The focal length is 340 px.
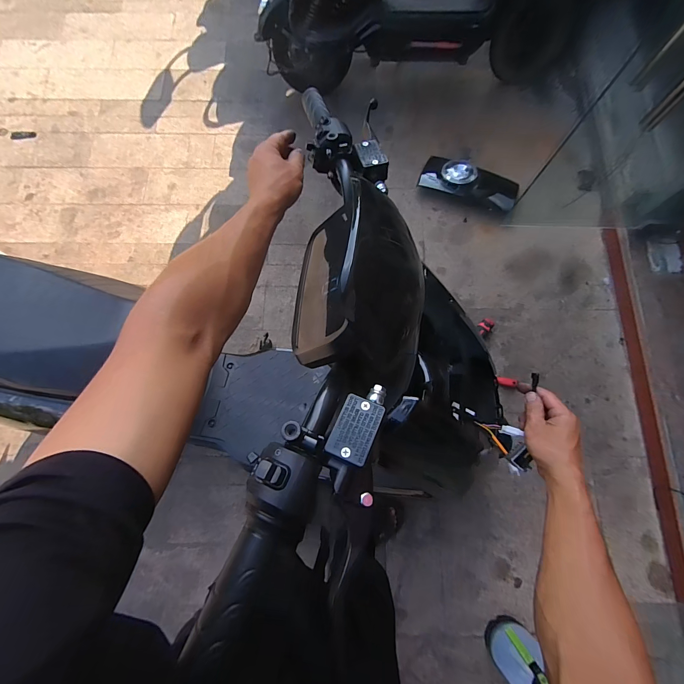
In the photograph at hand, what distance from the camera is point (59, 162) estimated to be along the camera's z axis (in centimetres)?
150.1

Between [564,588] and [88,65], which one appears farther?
[88,65]

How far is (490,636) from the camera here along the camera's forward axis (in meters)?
1.048

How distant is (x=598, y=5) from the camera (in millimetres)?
1328

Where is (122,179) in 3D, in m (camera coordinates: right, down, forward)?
(-0.978, -0.724, 1.496)

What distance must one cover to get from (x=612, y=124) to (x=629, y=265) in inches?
21.83

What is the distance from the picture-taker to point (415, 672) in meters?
1.052

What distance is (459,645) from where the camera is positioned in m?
1.068

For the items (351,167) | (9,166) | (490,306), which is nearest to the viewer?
(351,167)

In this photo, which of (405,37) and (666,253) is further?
(405,37)

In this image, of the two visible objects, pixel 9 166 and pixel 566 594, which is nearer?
pixel 566 594

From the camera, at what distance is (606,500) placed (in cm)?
125.0

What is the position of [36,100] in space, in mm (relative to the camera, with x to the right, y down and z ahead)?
(-1433, -1133, 1574)

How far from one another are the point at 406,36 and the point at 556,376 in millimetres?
1479

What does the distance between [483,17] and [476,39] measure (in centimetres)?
7.9

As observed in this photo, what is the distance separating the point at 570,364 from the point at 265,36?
5.979 ft

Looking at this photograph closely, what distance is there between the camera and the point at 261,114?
1.607 meters

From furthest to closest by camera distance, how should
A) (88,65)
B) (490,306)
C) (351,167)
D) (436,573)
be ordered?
(88,65) → (490,306) → (436,573) → (351,167)

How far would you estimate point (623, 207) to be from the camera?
1295 mm

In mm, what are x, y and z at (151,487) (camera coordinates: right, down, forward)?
(-115, 88, 203)

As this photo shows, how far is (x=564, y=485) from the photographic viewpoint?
40.1cm

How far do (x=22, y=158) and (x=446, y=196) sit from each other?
1.882 metres

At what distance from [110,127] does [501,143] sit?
1.887 meters
